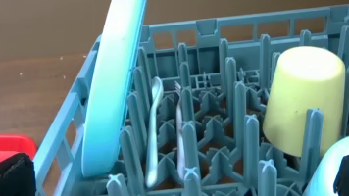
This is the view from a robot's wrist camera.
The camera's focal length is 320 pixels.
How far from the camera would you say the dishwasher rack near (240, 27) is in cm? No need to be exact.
46 cm

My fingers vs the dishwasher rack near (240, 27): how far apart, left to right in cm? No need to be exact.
8 cm to the right

